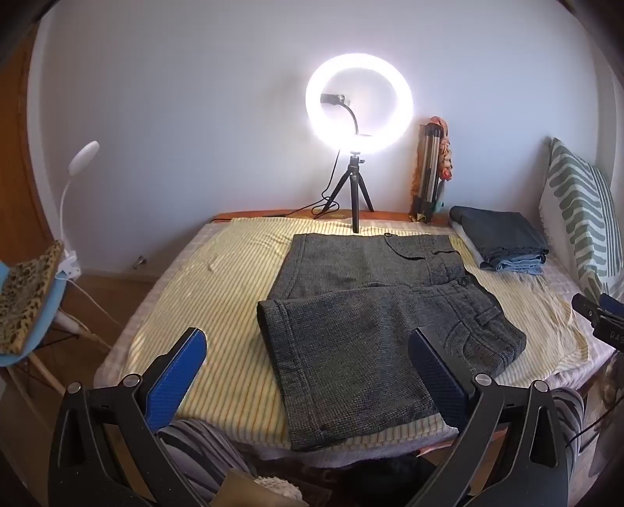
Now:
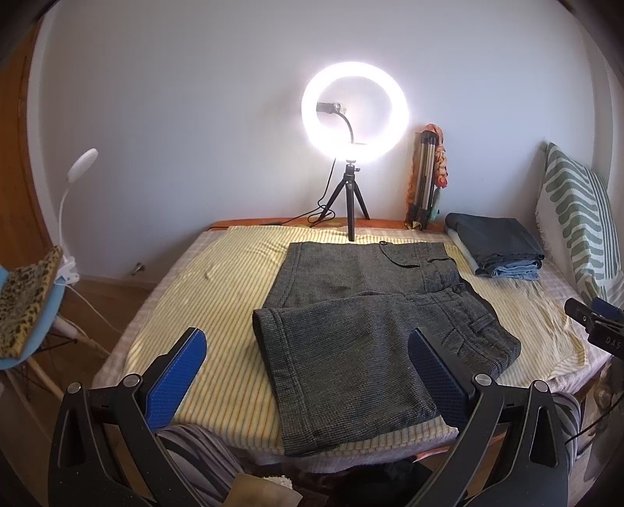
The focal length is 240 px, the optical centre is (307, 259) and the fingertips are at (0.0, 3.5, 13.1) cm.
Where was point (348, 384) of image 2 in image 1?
[355, 377]
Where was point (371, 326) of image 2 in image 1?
[377, 318]
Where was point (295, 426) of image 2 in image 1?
[302, 419]
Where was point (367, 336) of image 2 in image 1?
[373, 328]
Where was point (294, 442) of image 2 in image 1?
[301, 437]
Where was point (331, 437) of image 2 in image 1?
[339, 431]
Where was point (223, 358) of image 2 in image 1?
[227, 350]
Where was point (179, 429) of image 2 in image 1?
[182, 424]
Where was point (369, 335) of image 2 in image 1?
[375, 327]
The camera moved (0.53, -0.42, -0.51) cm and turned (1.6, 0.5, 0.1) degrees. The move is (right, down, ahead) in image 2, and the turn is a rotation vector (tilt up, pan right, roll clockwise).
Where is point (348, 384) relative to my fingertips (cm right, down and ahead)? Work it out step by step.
Match in image 1: (355, 377)
Lens distortion: too large to triangulate
Depth ~ 25.4 cm
Right of the camera ~ 4.9 cm
Down from the camera ~ 14.8 cm
From the fingertips = (right, down, depth) - fingertips = (4.9, 14.8, 25.4) - (0.0, 3.5, 13.1) = (4.9, 11.3, 12.3) cm
If I closed now, would that point be between the fingertips? no
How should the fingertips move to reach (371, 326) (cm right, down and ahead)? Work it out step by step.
Match in image 1: (377, 318)
Lens distortion: small
Without the rotation = (377, 318) rotated by (-1.6, -0.5, -0.1) degrees = (375, 325)
Disparity in x = 375 - 371 = 4 px, too small to triangulate
Depth ~ 32.3 cm
Right of the camera ~ 9.0 cm
Down from the camera ~ 9.5 cm
From the fingertips = (right, down, depth) - fingertips = (9.0, 9.5, 32.3) - (0.0, 3.5, 13.1) = (9.0, 6.0, 19.2) cm
If I closed now, would that point be between the fingertips? no
